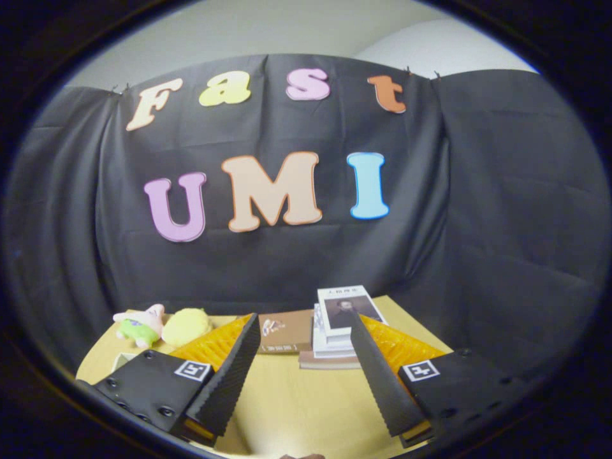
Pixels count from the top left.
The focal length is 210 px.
Of the surface at (412, 204) and the surface at (182, 185), the lower depth value goes to the surface at (182, 185).
The vector from the surface at (410, 162) to the surface at (319, 332) has a length of 87.3 centimetres.
For the surface at (189, 336) versus the surface at (171, 167), the deeper object is the surface at (171, 167).
